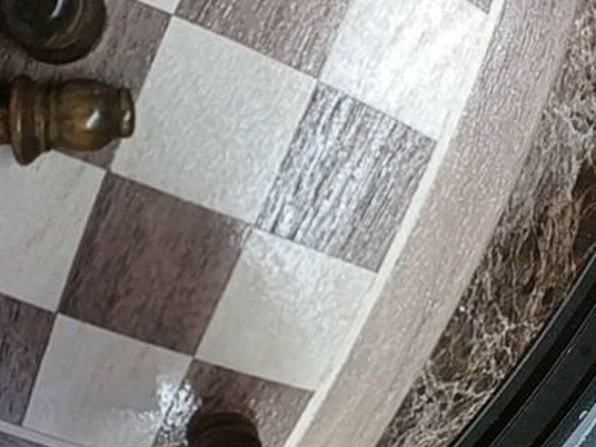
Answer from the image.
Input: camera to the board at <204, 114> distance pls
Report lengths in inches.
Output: Around 3.7 inches
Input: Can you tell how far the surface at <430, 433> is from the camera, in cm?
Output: Around 16.6 centimeters
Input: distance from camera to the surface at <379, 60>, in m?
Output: Around 0.100 meters
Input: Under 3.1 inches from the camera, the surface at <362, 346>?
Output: No
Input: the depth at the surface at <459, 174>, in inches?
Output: Around 4.4 inches
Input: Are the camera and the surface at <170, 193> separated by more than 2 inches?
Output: Yes
